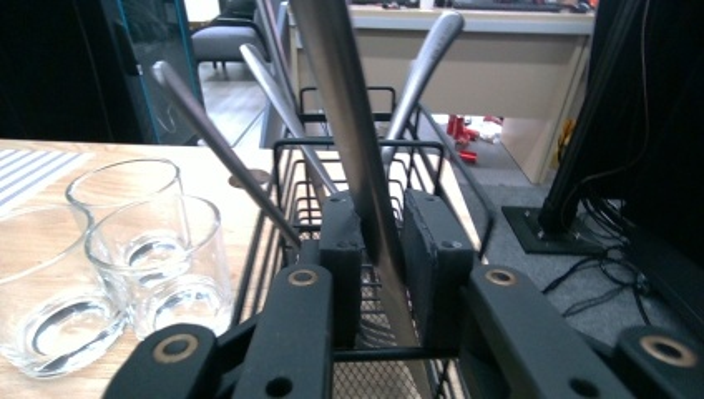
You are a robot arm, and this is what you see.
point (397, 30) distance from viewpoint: 144.7 cm
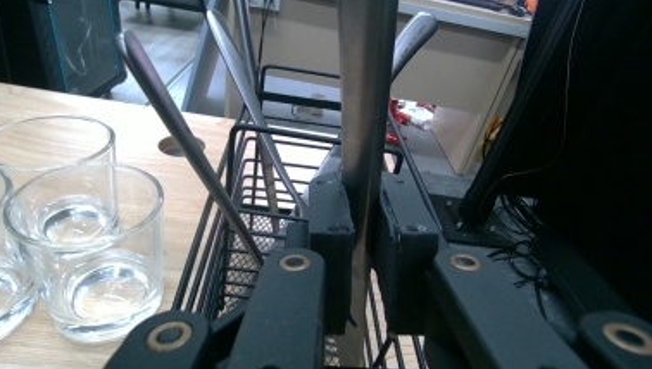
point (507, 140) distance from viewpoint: 129.1 cm
